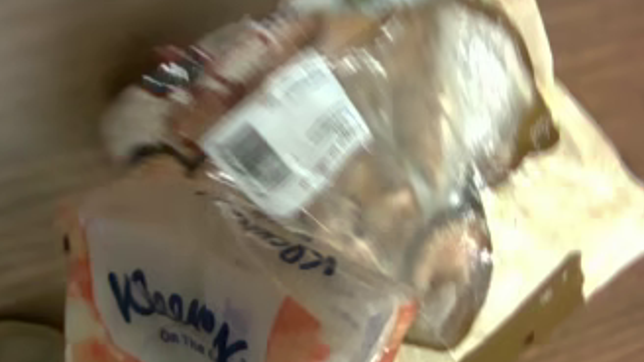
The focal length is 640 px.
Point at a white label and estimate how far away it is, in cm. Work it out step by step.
Location: (281, 142)
Edges: (235, 186), (343, 91)
Apparent size = √((343 - 235)² + (186 - 91)²) = 144 px
Real size ≈ 4.7 cm
Depth = focal length · real size / apparent size = 640 · 4.7 / 144 = 20.9 cm
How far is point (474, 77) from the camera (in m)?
0.220
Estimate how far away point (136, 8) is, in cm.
21.5
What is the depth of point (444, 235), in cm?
23.6
